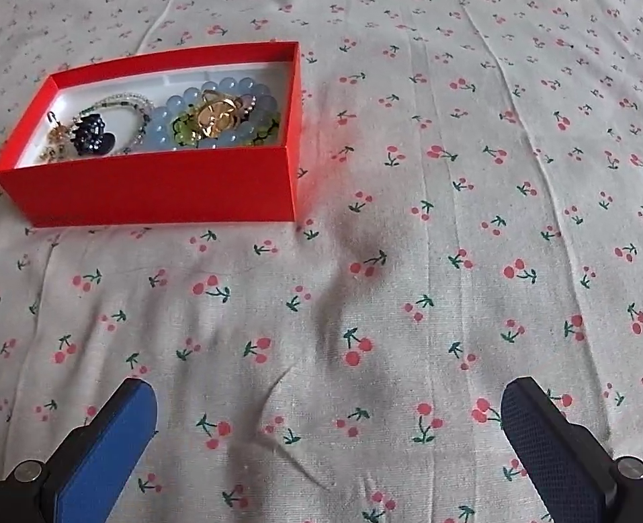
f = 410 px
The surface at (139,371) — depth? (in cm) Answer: 18.1 cm
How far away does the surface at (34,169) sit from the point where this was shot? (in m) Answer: 0.182 m
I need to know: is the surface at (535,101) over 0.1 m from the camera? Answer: yes
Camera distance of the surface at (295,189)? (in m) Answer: 0.222 m
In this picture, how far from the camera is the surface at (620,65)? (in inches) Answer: 10.9 in
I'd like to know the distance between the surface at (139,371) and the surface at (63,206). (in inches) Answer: 4.4 in
